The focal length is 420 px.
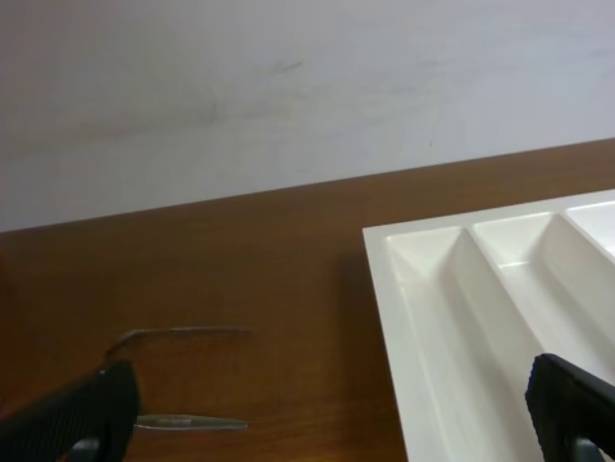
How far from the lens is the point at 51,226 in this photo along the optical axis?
0.656 m

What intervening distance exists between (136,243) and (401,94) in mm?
402

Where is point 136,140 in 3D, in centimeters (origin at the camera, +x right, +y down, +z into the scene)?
(-23.6, -12.6, 59.4)

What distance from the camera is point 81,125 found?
0.588 meters

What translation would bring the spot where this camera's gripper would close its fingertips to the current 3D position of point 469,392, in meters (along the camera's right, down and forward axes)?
(0.105, 0.076, 0.181)

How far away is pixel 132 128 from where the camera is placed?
0.588 metres

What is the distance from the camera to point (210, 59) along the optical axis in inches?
21.40

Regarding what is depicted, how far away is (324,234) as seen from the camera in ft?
1.600

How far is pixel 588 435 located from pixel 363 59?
20.97 inches

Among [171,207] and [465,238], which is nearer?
[465,238]

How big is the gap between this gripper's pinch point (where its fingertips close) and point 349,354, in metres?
0.238

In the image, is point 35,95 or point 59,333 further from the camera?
point 35,95

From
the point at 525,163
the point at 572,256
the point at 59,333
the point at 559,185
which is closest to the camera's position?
the point at 572,256

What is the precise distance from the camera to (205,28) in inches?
20.76

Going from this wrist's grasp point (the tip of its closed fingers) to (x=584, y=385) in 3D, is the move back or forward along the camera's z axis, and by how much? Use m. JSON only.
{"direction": "back", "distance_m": 0.023}

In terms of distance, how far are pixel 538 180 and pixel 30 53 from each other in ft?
2.182

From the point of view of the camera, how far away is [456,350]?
1.008ft

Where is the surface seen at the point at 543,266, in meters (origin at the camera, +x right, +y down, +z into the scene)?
(0.213, 0.032, 0.359)

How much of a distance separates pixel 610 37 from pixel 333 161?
0.397 metres

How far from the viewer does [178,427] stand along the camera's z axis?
29.6cm

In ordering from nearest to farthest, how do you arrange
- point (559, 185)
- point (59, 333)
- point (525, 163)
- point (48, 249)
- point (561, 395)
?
1. point (561, 395)
2. point (59, 333)
3. point (559, 185)
4. point (525, 163)
5. point (48, 249)

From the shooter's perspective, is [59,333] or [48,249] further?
[48,249]

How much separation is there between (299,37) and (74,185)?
1.268 ft

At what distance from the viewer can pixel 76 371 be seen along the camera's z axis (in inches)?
14.45

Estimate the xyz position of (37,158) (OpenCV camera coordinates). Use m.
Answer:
(-0.379, -0.102, 0.610)

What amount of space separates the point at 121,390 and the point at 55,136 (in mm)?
612

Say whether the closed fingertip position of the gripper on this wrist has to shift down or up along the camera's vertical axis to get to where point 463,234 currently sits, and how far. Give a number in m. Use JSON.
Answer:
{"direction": "up", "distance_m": 0.031}
